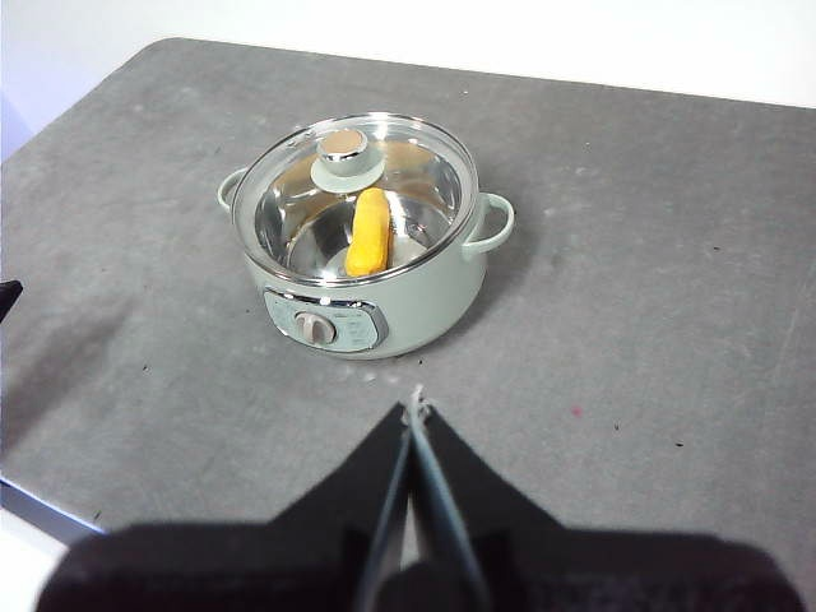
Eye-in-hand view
[request] Would you mind estimating how wide the whole pot is?
[reply] 22.7 centimetres
[request] How far would I have to move to get from the whole pot at (364,293) to the corn at (370,231) in a straight line?
[reply] 12.0 centimetres
[request] Depth of the whole pot from the viewer?
[reply] 49.4 centimetres
